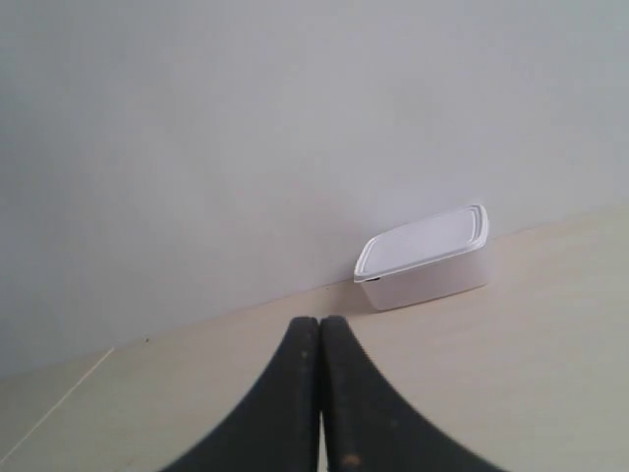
| distance camera to the wall at column 246, row 147 | 730 millimeters. |
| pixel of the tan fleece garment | Not in frame. |
| container (x, y) | column 425, row 255 |
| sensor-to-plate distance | No plate in this image. |
